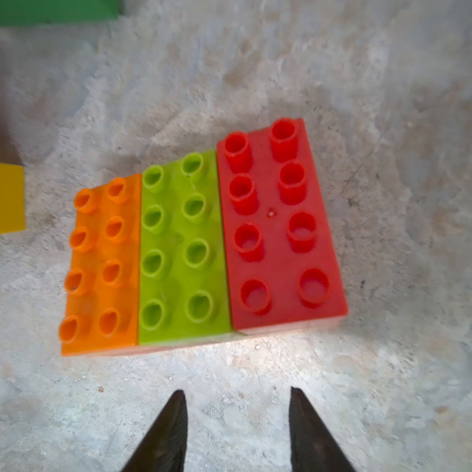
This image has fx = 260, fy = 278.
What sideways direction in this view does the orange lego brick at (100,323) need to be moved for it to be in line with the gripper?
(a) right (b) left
a
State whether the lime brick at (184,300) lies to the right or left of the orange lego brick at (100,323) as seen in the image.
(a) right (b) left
a
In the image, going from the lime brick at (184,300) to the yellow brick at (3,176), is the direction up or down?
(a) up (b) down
a
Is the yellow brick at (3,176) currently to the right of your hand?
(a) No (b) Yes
a
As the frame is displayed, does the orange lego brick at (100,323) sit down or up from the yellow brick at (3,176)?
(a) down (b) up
a
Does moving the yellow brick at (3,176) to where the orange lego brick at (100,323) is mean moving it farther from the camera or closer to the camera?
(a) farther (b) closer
b
